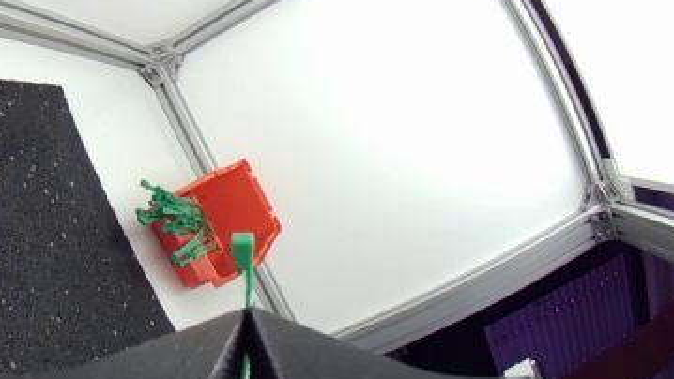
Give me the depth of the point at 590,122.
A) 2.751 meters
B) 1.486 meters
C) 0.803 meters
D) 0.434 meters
C
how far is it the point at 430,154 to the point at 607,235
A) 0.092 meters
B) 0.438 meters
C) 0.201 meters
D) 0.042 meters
B
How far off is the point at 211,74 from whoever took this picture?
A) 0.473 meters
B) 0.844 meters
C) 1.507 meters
B
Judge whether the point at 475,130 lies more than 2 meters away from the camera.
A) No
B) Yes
A
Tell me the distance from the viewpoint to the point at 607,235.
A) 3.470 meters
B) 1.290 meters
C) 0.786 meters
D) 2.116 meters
C
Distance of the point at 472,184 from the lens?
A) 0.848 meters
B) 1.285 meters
A
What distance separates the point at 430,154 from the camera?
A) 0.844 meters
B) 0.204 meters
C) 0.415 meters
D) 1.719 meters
A
